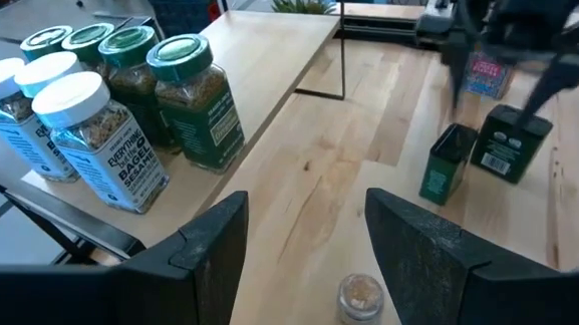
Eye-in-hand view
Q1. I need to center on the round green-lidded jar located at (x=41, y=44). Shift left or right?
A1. left

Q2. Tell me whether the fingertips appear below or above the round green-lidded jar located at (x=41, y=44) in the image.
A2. below

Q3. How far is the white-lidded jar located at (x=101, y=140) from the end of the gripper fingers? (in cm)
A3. approx. 16.1 cm

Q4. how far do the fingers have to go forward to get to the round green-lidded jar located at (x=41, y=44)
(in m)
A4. approx. 0.183 m

